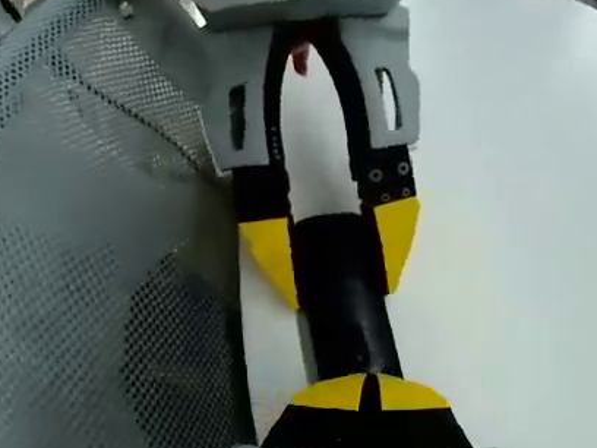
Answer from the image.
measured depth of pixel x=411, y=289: 15 centimetres
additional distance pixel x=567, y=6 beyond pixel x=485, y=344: 23 centimetres
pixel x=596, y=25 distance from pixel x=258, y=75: 80 centimetres
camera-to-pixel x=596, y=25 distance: 33 centimetres
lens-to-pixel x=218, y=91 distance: 11 centimetres
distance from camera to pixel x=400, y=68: 10 centimetres
